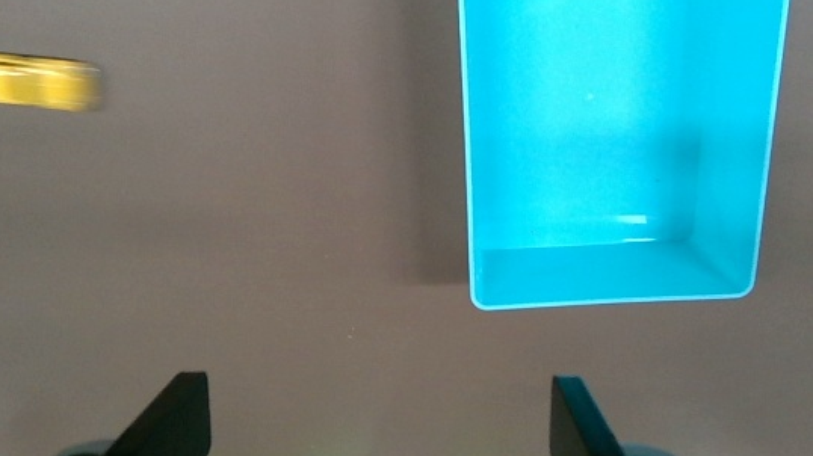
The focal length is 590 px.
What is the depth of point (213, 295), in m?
0.618
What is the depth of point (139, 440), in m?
0.117
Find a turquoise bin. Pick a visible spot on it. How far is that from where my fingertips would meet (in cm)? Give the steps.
Where the fingertips would meet: at (385, 390), depth ≈ 16.4 cm
Turquoise bin: at (623, 17), depth ≈ 53.0 cm
Forward = object depth − fingertip depth = 53.0 − 16.4 = 36.6 cm
Right of the fingertips ≈ 19.2 cm
Down from the fingertips ≈ -20.6 cm
Total distance = √(forward² + right² + down²) = √(36.6² + 19.2² + (-20.6)²) = 46.2 cm
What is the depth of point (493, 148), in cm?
56.8
